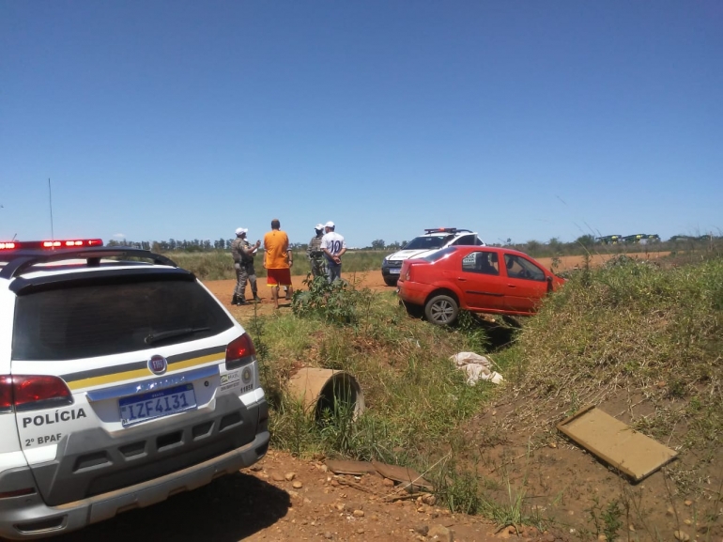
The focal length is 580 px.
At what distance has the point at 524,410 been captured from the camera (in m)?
6.44

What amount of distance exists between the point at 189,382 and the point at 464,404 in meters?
4.46

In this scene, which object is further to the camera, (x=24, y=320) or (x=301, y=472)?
(x=301, y=472)

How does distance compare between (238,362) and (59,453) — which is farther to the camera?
(238,362)

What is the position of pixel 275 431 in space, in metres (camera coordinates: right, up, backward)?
(-0.81, -1.51, -5.41)

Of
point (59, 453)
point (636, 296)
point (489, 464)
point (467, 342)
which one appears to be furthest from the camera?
point (467, 342)

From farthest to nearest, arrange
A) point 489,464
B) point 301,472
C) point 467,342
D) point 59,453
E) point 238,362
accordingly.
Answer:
point 467,342
point 489,464
point 301,472
point 238,362
point 59,453

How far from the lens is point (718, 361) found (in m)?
5.60

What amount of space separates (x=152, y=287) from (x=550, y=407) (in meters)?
4.51

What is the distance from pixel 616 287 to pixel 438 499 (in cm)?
420

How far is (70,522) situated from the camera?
9.41ft

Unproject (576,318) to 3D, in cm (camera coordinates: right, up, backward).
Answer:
(276, -61, -737)

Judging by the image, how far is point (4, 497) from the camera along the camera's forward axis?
275 cm

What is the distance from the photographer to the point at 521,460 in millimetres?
5730

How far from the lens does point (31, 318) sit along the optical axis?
9.85ft

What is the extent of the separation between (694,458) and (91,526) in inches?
186

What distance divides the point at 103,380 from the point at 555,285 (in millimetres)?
9160

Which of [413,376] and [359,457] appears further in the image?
[413,376]

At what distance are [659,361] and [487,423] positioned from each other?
1.93 meters

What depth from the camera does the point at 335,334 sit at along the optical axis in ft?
25.7

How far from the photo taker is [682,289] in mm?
6820

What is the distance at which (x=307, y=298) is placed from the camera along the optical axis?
9.05 metres

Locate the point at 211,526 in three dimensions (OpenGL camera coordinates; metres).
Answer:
(-1.00, -1.70, -3.84)
